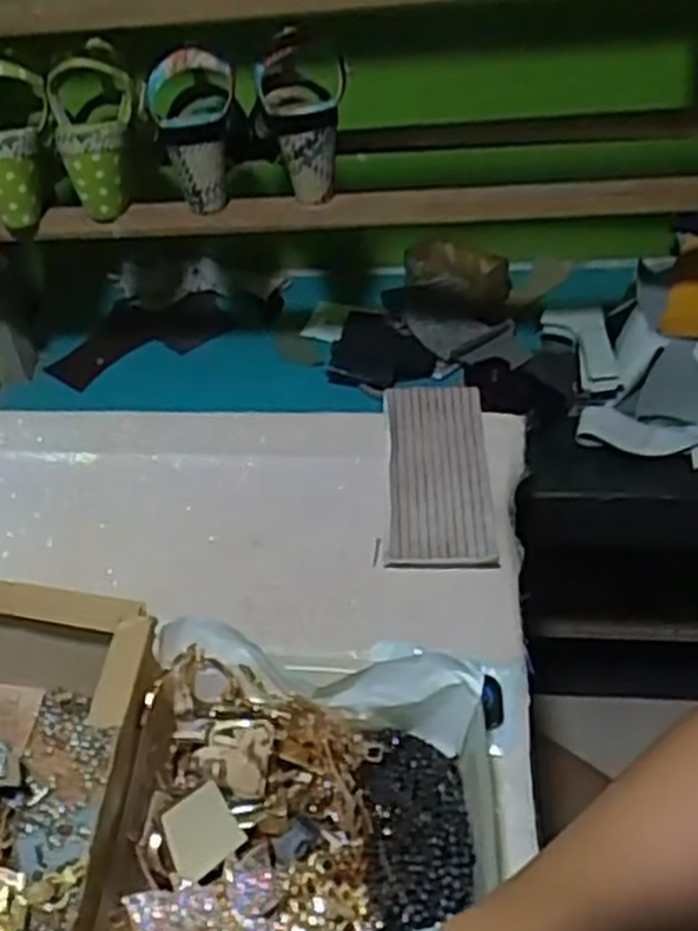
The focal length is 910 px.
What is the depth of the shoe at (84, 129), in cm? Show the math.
Edge pixels: (91, 57), (91, 219)
Real size across the line of sight ≈ 15.1 cm
Size in pixels = 219 - 57 = 162 px
Depth = focal length × real size / size in pixels = 910 × 15.1 / 162 = 84.8 cm
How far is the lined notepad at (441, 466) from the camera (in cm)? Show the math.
Edge pixels: (441, 386), (441, 567)
Real size across the line of sight ≈ 14.4 cm
Size in pixels = 567 - 386 = 181 px
Depth = focal length × real size / size in pixels = 910 × 14.4 / 181 = 72.4 cm
